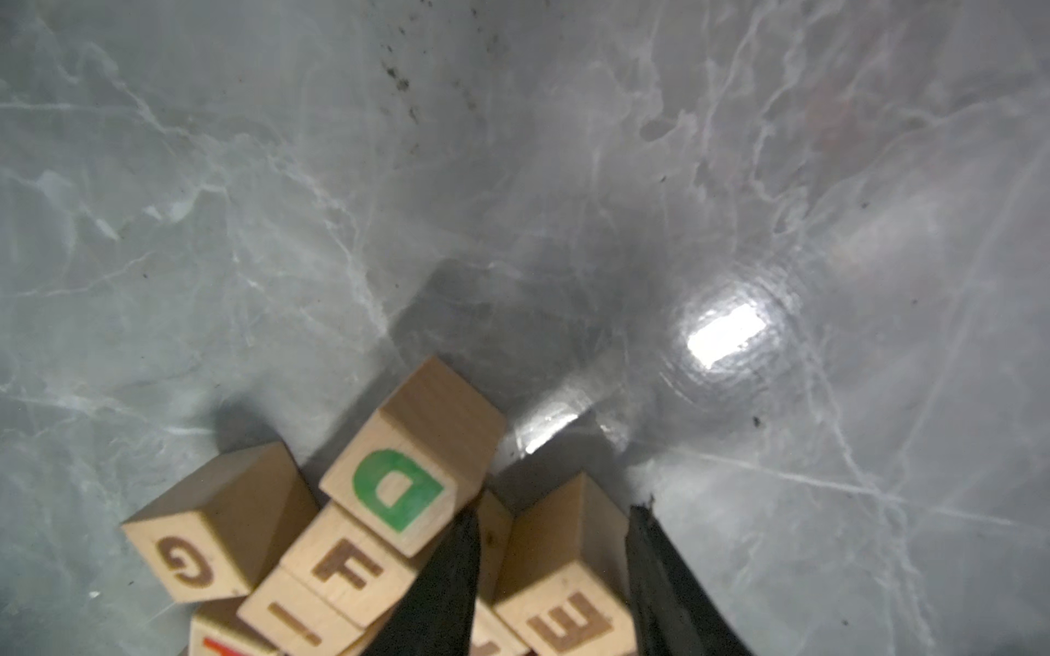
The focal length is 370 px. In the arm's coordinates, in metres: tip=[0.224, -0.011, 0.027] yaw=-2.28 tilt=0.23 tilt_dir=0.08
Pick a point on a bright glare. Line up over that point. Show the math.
Bright glare: pixel (719, 338)
Where the gripper would land: (553, 472)
Gap right in the image ≈ 0.042 m
Gap up in the image ≈ 0.044 m
Image right, in the arm's axes = (cos(yaw), sin(yaw)) = (cos(-2.28), sin(-2.28)) = (-0.651, -0.759)
Image up, in the arm's axes = (-sin(yaw), cos(yaw)) = (0.759, -0.651)
Move = gap right · image right + gap up · image up = 0.042 · (-0.651, -0.759) + 0.044 · (0.759, -0.651) = (0.006, -0.061) m
Target = tip + move = (0.224, -0.011) + (0.006, -0.061) = (0.230, -0.072) m
Length of the move = √(0.006² + (-0.061)²) = 0.061 m
Lined up before moving (within 0.02 m)? 0.061 ≥ 0.02, so no
